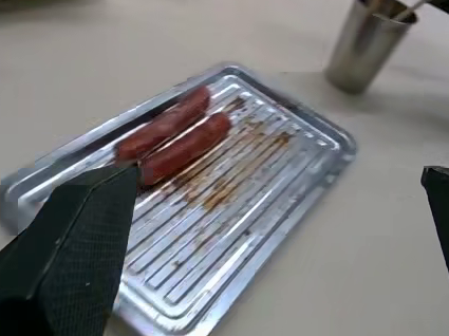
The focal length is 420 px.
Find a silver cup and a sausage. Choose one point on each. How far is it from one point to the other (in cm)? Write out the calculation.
Silver cup: at (368, 39), depth ≈ 36.8 cm
Sausage: at (189, 108), depth ≈ 30.3 cm
Difference across the image ≈ 16.5 cm
Depth difference = 36.8 - 30.3 = 6.5 cm
Straight-line distance = √(difference across the image² + depth difference²) = √(16.5² + 6.5²) = 17.7 cm
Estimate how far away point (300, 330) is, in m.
0.208
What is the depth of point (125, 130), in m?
0.280
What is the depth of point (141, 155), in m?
0.260
